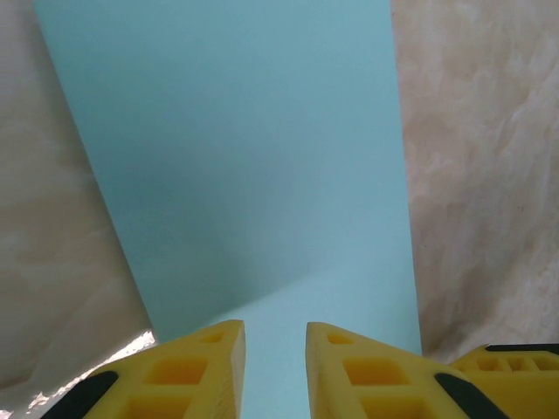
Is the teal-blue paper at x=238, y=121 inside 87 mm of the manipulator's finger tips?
yes

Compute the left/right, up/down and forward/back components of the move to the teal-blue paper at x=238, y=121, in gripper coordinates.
left 12 mm, then up 51 mm, then forward 38 mm

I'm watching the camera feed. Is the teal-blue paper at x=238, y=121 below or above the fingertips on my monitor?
above

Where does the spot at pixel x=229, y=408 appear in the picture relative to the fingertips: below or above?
below

